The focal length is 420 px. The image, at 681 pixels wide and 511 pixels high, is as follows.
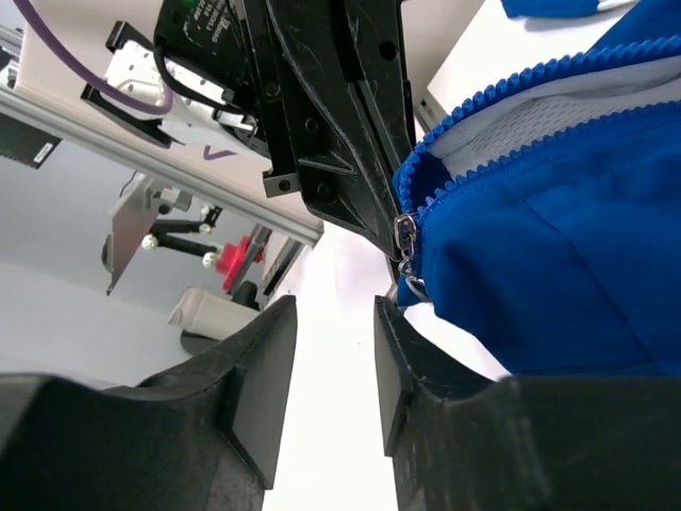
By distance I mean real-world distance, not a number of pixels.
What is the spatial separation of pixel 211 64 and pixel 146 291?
7.836 ft

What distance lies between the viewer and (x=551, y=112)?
4.54 inches

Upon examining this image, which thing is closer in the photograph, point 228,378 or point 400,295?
point 228,378

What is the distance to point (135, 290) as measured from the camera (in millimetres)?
2350

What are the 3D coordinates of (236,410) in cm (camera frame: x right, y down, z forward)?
(-2.1, 2.9, 7.7)

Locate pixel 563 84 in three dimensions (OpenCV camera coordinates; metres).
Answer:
(0.058, -0.046, 0.112)

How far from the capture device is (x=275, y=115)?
0.640 ft

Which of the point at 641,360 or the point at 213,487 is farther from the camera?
the point at 641,360

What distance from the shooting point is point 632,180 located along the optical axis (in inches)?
4.04

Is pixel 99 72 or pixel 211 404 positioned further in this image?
pixel 99 72

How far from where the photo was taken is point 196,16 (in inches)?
9.12

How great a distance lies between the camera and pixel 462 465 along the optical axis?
0.05m

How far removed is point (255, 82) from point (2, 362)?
2.42 metres

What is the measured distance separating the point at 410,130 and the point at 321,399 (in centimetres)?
43.4

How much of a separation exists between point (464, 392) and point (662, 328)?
0.07 metres

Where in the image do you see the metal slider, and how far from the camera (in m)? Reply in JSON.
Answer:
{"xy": [405, 228], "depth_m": 0.126}

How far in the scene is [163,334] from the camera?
2.39 m

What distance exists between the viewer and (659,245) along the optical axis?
0.10 m
